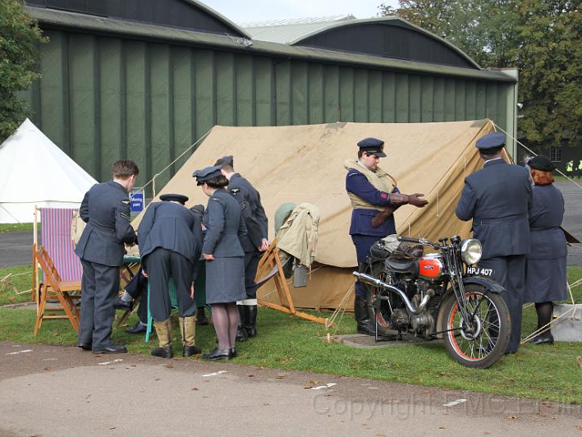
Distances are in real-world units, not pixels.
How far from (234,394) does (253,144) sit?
22.8 ft

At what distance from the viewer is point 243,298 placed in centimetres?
833

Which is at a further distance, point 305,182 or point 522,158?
point 522,158

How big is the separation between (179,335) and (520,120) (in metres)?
58.3

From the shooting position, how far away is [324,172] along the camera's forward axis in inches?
478

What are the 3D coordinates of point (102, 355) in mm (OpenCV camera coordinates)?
(-1677, 1214, 8548)

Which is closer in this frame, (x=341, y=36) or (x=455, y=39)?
(x=341, y=36)

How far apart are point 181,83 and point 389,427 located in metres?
33.0

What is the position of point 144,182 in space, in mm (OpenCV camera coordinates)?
(-5601, -1361, 36698)

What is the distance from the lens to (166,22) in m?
38.0

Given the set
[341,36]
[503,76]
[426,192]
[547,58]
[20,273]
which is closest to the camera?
[426,192]

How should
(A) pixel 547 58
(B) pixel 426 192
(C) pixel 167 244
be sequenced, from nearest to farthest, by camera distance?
(C) pixel 167 244 → (B) pixel 426 192 → (A) pixel 547 58

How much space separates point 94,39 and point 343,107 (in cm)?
1370

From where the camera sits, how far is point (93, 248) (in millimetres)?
8673

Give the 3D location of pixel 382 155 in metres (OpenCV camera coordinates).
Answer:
(0.90, -0.61, 9.43)

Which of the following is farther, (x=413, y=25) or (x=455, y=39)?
(x=455, y=39)

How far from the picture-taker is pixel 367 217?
9.37m

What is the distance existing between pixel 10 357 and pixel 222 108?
31.5 metres

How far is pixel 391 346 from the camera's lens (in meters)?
8.57

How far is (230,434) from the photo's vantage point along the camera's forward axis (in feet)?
19.0

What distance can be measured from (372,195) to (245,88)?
3134 cm

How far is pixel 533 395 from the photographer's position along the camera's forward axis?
6.64m

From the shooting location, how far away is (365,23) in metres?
46.8
